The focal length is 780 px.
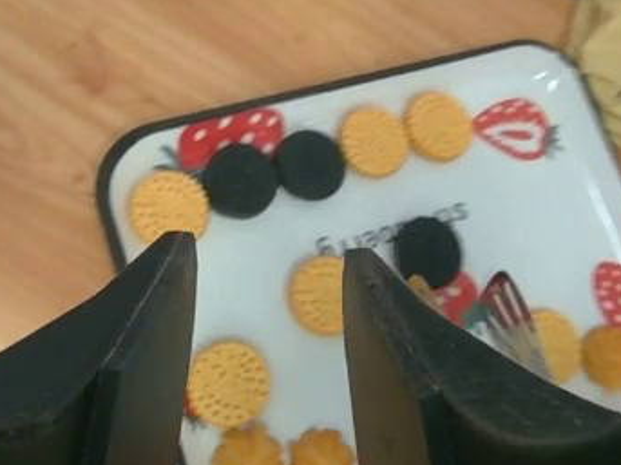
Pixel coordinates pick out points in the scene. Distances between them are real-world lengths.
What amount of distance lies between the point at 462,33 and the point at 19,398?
20.87 inches

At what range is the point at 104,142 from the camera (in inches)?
18.36

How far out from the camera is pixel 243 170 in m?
0.477

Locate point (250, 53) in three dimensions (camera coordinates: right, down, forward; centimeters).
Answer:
(-4.0, -11.9, 50.8)

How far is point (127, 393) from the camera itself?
0.083 meters

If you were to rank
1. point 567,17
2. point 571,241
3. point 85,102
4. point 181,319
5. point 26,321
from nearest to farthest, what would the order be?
point 181,319, point 26,321, point 85,102, point 571,241, point 567,17

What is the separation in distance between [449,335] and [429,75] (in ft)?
1.507

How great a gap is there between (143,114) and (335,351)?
0.186 m

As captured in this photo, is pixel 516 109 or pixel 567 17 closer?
pixel 516 109

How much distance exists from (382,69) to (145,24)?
0.160 metres

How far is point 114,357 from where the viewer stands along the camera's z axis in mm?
88

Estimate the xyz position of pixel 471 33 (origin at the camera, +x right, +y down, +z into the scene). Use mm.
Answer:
(116, -145, 563)

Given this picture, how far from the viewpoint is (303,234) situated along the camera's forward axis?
491 millimetres

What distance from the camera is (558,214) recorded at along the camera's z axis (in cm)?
54.8

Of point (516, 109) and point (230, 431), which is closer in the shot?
point (230, 431)

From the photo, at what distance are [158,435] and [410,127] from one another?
0.436 metres

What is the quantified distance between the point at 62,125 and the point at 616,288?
1.249ft

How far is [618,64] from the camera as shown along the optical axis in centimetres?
55.4

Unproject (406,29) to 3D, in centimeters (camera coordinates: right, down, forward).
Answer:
(6.7, -14.4, 54.8)

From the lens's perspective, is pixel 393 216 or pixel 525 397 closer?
pixel 525 397

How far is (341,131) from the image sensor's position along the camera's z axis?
19.99 inches

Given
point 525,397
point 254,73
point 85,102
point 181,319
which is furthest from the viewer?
point 254,73

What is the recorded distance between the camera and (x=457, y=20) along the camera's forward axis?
1.843ft
